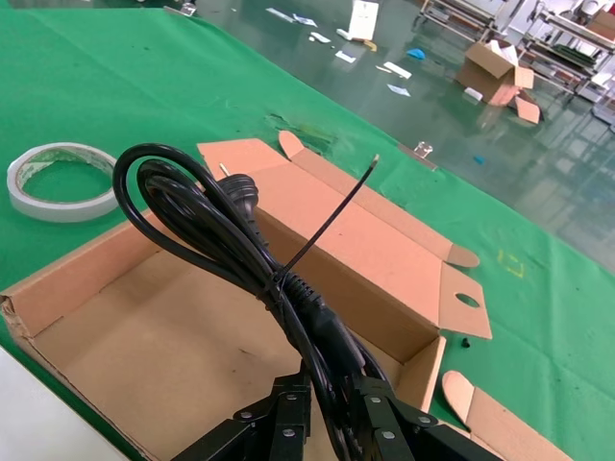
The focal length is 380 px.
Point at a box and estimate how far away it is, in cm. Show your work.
Location: (485, 72)
Opposite edges: (464, 62), (517, 91)
Size in pixels = √((517 − 464)² + (91 − 62)²) = 60 px
True size ≈ 60.0 cm
Distance from the camera = focal length × true size / size in pixels = 380 × 60.0 / 60 = 380.0 cm
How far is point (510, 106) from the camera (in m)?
4.081
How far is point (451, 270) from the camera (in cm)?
43.7
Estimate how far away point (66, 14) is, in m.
0.566
